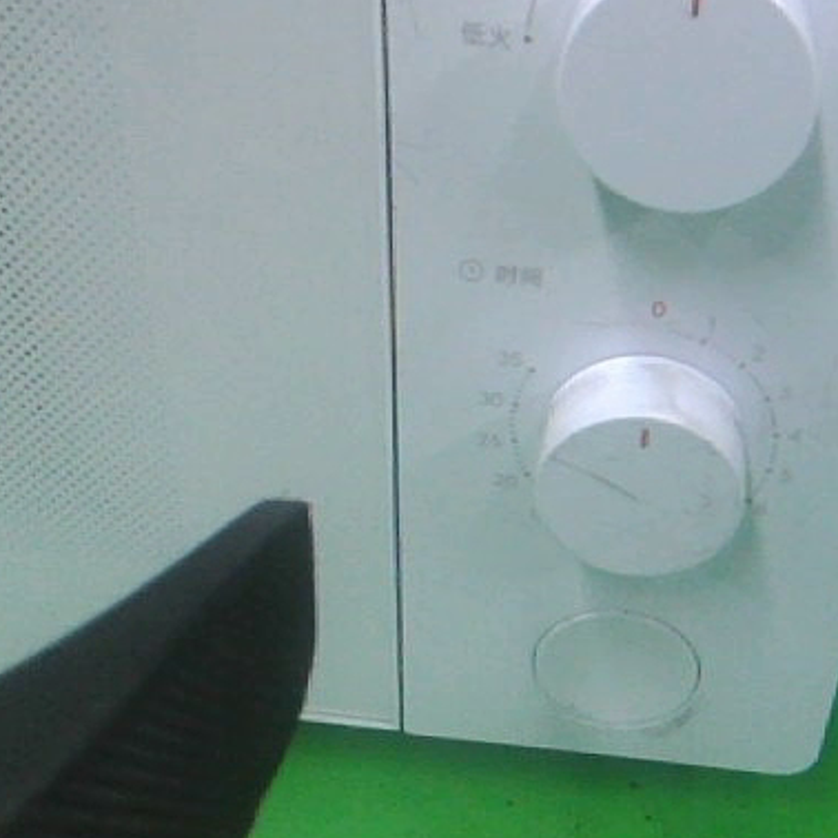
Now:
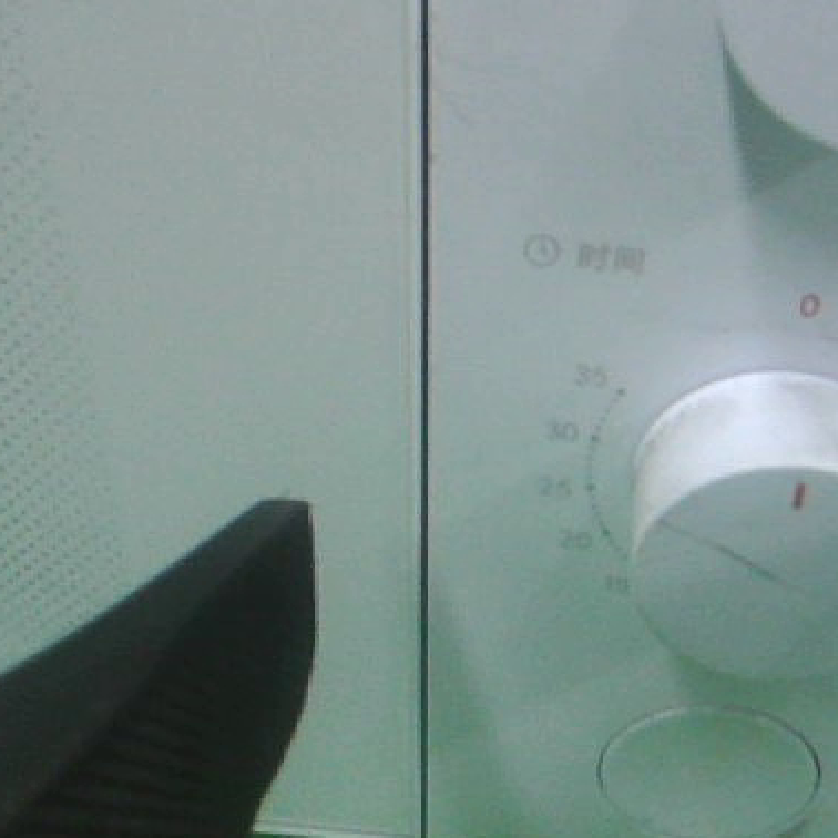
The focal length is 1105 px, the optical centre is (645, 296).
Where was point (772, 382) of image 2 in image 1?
[634, 362]
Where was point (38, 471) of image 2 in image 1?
[120, 432]
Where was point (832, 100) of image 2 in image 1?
[639, 175]
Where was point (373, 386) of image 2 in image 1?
[358, 369]
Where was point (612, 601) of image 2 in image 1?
[535, 529]
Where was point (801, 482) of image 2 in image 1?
[645, 428]
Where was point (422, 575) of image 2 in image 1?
[396, 510]
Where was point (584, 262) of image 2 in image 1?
[500, 279]
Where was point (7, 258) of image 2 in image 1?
[105, 279]
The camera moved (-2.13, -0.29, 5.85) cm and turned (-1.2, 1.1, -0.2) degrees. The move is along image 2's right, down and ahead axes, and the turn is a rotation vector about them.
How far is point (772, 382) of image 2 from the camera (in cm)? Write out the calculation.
Same point in image 1: (634, 362)
Lens distortion: small
Corrected for the turn = (634, 362) rotated by (1.2, -1.1, 0.2) degrees = (613, 339)
Shift in x = 613 − 772 = -159 px
Pixels from centre = 613 − 645 = -32 px
Depth = (focal length × move right − pixels from centre × move ahead) / shift = (1105 × (-2.13) − (-32) × 5.85) / (-159) = (-2353.65 − (-187.2)) / (-159) = -2166.45 / (-159) = 13.6 cm
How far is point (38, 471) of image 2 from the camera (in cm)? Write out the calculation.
Same point in image 1: (120, 432)
Lens distortion: small
Corrected for the turn = (120, 432) rotated by (1.2, -1.1, 0.2) degrees = (95, 408)
Shift in y = 408 − 471 = -63 px
Pixels from centre = 408 − 296 = 112 px
Depth = (focal length × move down − pixels from centre × move ahead) / shift = (1105 × (-0.29) − 112 × 5.85) / (-63) = (-320.45 − 655.2) / (-63) = -975.65 / (-63) = 15.5 cm
